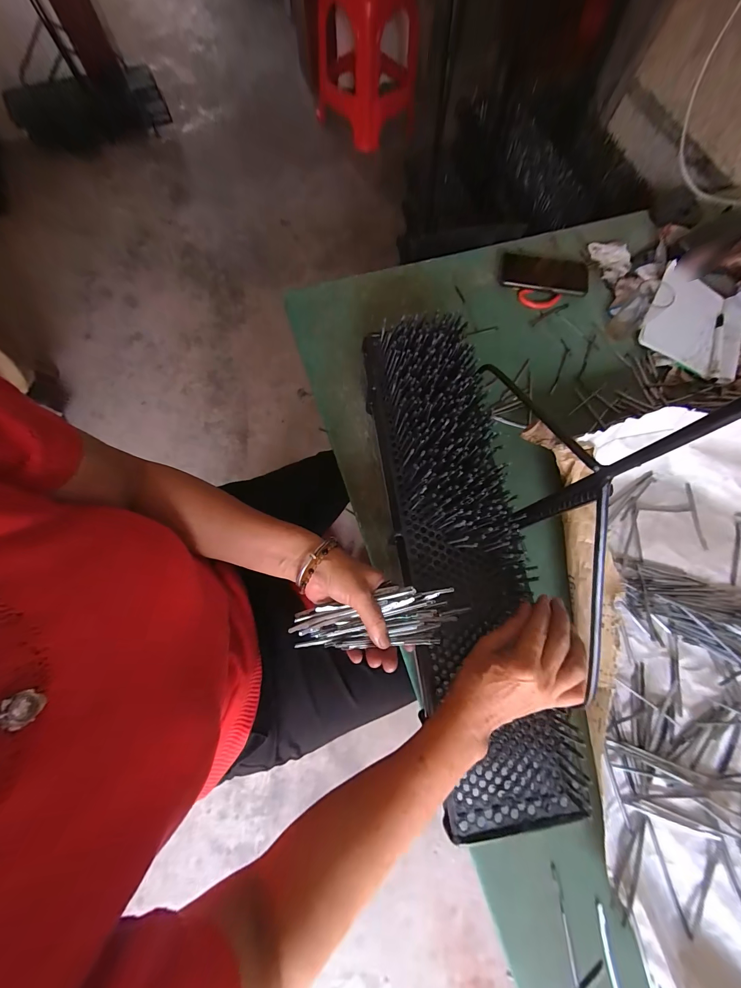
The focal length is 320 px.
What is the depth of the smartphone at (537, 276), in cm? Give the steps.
Edge pixels: (497, 269), (588, 280)
Real size parallel to the image plane ≈ 17.1 cm
Size in the image = √((588 - 497)² + (280 - 269)²) = 92 px
Depth = focal length × real size / size in the image = 320 × 17.1 / 92 = 59.5 cm
